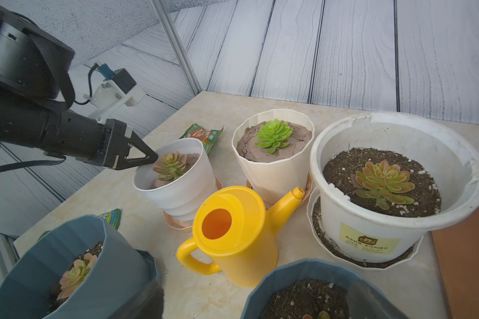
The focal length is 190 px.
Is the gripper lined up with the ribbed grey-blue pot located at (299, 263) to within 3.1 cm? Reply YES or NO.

NO

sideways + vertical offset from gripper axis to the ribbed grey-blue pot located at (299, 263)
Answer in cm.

Right by 3.9 cm and down by 6.5 cm

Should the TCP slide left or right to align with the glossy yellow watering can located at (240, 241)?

Left

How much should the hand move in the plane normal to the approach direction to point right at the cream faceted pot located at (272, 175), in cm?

Right by 1.9 cm and down by 4.2 cm

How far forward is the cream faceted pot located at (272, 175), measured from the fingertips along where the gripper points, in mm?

194 mm

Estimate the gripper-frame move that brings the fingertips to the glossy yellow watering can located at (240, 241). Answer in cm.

Left by 2.1 cm, down by 7.3 cm and forward by 10.0 cm

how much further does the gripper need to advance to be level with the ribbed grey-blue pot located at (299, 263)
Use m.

0.067 m

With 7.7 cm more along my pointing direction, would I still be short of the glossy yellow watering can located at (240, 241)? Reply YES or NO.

YES

